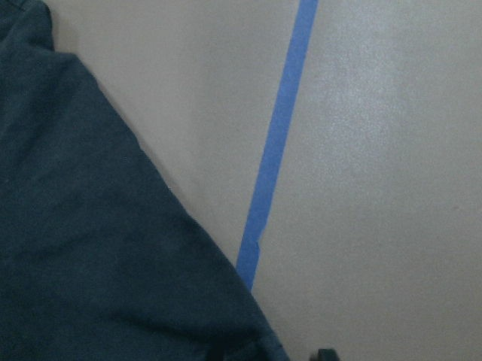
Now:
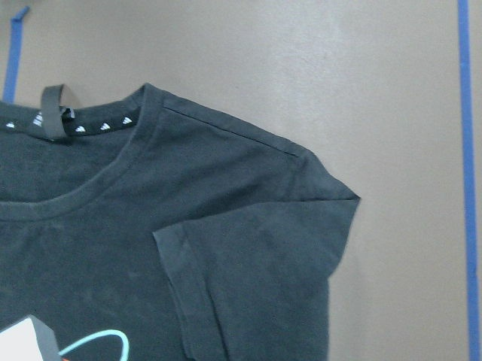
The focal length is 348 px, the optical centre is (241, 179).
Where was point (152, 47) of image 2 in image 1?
out of view
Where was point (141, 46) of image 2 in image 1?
out of view
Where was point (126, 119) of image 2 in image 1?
out of view
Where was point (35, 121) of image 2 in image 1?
out of view
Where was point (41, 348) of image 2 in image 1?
out of view
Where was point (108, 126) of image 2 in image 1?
out of view
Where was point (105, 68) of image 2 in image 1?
out of view
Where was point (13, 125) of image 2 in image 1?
out of view
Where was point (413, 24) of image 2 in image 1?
out of view
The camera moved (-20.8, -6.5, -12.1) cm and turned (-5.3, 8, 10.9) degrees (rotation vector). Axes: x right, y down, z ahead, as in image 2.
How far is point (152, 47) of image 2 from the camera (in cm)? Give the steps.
In image 1: out of view, so can't triangulate
Estimated depth ≈ 30.8 cm
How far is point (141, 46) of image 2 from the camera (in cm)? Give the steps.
In image 1: out of view, so can't triangulate
Estimated depth ≈ 30.8 cm
